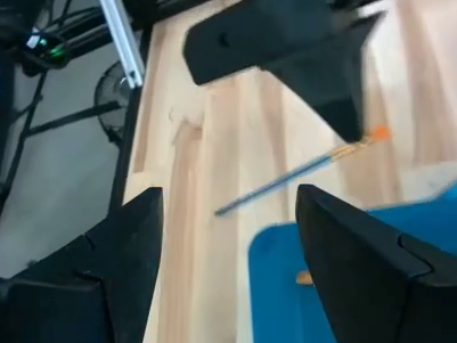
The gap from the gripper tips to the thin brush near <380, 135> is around 24 cm.
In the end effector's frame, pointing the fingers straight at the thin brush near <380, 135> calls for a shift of 13 cm right and 4 cm down.
